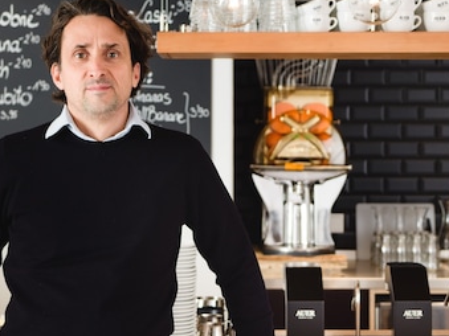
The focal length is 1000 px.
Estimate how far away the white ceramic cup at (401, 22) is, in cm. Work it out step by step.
Endpoints: (382, 23), (421, 23)
Actual size ≈ 10.5 cm
Size in pixels = 421 - 382 = 39 px
Depth = focal length × actual size / size in pixels = 1000 × 10.5 / 39 = 269.2 cm
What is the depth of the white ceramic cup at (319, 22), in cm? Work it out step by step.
Endpoints: (297, 22), (337, 22)
Actual size ≈ 10.8 cm
Size in pixels = 337 - 297 = 40 px
Depth = focal length × actual size / size in pixels = 1000 × 10.8 / 40 = 270.0 cm
